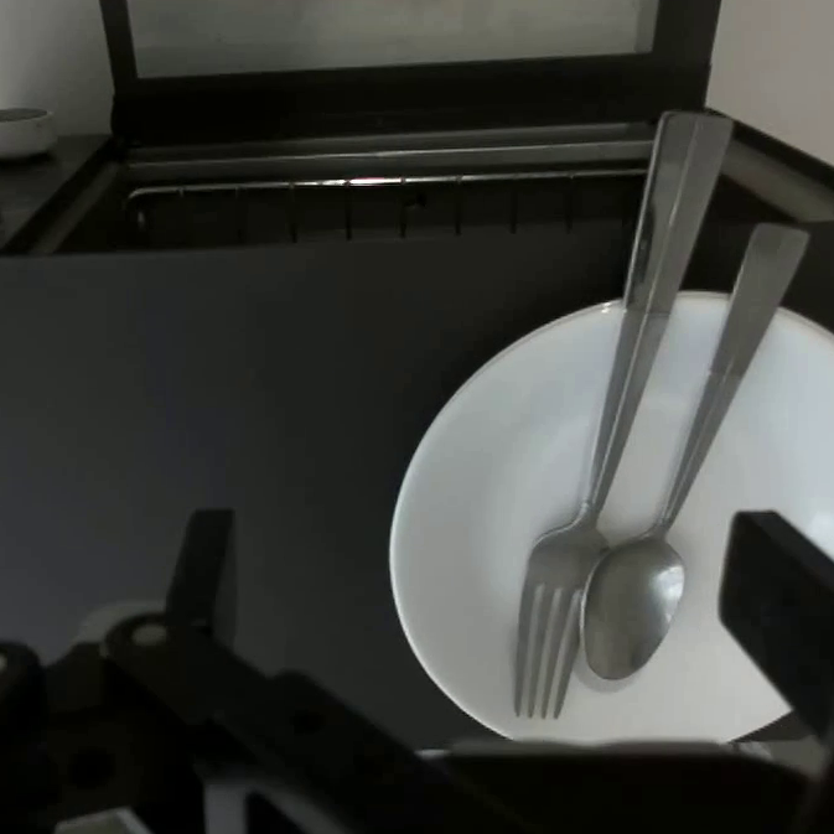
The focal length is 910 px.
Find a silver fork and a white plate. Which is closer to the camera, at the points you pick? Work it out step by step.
Silver fork: at (693, 135), depth ≈ 24.8 cm
White plate: at (808, 457), depth ≈ 29.1 cm
Compare the depths: 24.8 < 29.1
Closer to the camera: silver fork
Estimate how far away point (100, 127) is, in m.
0.46
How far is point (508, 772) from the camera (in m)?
0.09
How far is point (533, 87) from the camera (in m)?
0.43
